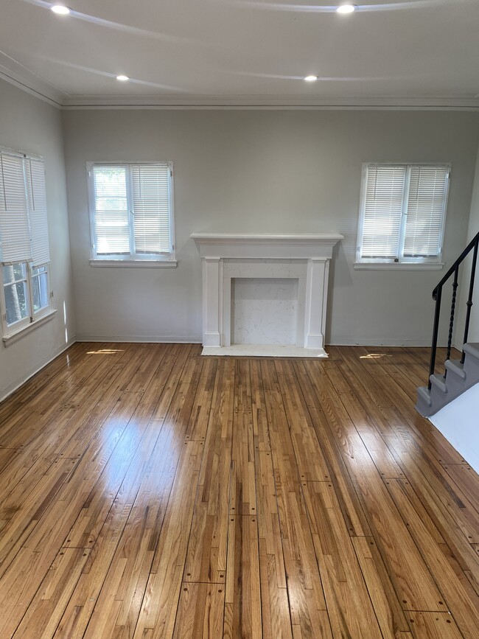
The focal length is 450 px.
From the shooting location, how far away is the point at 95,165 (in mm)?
5297

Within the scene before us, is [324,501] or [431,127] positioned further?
[431,127]

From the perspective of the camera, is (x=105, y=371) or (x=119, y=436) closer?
(x=119, y=436)

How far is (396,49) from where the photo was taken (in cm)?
333

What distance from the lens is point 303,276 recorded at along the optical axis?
17.7 ft

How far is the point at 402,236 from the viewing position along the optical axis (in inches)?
212

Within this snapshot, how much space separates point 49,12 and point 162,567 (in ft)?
10.7

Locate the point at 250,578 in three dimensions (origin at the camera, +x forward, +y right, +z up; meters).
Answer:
(2.12, 0.05, -1.22)

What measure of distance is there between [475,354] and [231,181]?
10.9 ft

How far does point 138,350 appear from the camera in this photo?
5.44m

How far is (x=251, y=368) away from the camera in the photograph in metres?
4.89

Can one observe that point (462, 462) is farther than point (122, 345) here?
No

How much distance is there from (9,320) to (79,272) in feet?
5.08

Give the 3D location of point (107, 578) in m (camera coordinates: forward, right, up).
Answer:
(2.11, -0.61, -1.21)

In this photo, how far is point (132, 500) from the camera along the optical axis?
267 cm

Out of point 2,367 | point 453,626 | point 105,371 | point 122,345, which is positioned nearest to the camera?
point 453,626

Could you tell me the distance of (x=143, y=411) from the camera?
12.6 ft

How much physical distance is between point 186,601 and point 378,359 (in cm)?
380

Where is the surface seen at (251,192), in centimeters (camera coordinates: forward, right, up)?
(529, 14, 149)

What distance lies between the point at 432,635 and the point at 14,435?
2.97 m

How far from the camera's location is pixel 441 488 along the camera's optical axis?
9.25 feet

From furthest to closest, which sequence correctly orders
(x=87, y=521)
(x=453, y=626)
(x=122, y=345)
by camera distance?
(x=122, y=345)
(x=87, y=521)
(x=453, y=626)

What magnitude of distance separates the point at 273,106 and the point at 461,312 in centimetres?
328
